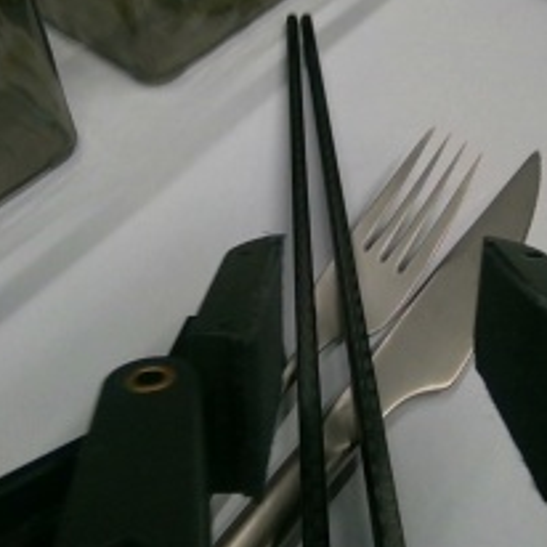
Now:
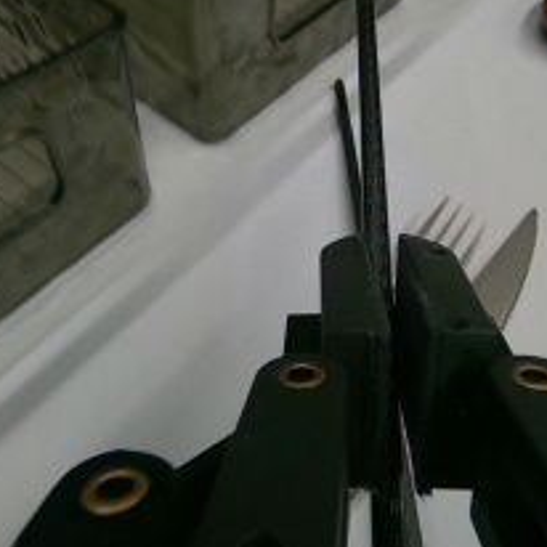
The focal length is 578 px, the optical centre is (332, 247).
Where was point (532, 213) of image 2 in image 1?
[534, 157]
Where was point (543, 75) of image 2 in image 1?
[540, 10]
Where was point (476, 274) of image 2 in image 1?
[474, 219]
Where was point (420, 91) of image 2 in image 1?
[401, 28]
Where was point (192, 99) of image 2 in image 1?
[126, 27]
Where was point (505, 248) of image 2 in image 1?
[505, 193]
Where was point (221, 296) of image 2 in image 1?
[160, 254]
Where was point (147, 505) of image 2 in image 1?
on the gripper
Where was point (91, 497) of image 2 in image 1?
on the gripper
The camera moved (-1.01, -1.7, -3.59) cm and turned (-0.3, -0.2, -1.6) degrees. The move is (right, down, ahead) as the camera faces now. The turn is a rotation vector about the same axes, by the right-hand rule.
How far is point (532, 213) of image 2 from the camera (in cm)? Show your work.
In image 1: (534, 157)
Lens distortion: small
With the camera's turn undone = (534, 157) rotated by (0.3, 0.2, 1.6) degrees = (539, 160)
Disparity in y = 160 − 213 = -53 px
Pixels from centre = 160 − 247 = -87 px
Depth = (focal length × move down − pixels from centre × move ahead) / disparity = (578 × (-1.7) − (-87) × (-3.59)) / (-53) = (-982.6 − 312.33) / (-53) = -1294.93 / (-53) = 24.4 cm
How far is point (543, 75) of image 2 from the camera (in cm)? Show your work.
In image 1: (540, 10)
Lens distortion: small
With the camera's turn undone = (540, 10) rotated by (0.3, 0.2, 1.6) degrees = (549, 12)
Disparity in y = 12 − 75 = -63 px
Pixels from centre = 12 − 247 = -235 px
Depth = (focal length × move down − pixels from centre × move ahead) / disparity = (578 × (-1.7) − (-235) × (-3.59)) / (-63) = (-982.6 − 843.65) / (-63) = -1826.25 / (-63) = 29.0 cm
